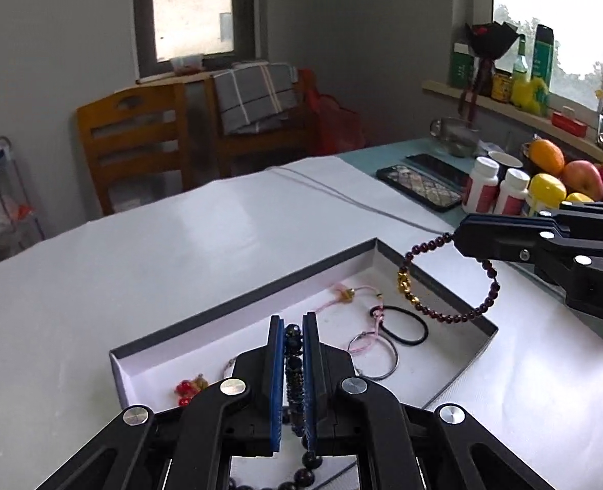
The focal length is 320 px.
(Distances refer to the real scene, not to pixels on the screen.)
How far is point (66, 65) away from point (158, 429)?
4.001 feet

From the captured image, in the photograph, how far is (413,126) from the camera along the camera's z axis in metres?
1.032

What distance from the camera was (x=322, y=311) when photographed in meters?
0.309

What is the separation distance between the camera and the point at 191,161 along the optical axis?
1.089 metres

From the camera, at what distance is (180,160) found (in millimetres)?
1054

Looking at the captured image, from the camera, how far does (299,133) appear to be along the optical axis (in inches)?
46.06

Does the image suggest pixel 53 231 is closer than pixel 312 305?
No

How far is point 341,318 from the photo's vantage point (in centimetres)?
30.1

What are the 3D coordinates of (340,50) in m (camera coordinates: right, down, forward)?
(0.166, -0.806, 1.123)

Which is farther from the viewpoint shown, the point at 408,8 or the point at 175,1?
the point at 175,1

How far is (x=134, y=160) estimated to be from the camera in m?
0.996

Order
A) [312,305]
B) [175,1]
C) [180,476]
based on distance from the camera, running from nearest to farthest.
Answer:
1. [180,476]
2. [312,305]
3. [175,1]

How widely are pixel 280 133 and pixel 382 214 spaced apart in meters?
0.808

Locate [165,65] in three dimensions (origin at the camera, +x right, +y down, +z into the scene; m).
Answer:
(-0.540, -0.720, 1.031)

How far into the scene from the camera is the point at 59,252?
38.3 centimetres

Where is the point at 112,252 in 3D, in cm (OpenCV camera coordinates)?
(-26.5, 1.1, 38.5)

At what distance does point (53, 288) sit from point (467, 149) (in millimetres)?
868

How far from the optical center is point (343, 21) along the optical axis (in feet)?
3.413

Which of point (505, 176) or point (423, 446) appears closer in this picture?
point (423, 446)

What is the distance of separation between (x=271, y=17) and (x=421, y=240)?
1136 mm

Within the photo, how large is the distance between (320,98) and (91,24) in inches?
36.25

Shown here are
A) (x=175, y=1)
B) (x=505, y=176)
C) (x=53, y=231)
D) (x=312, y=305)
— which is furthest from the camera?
(x=53, y=231)

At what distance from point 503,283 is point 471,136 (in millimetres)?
474
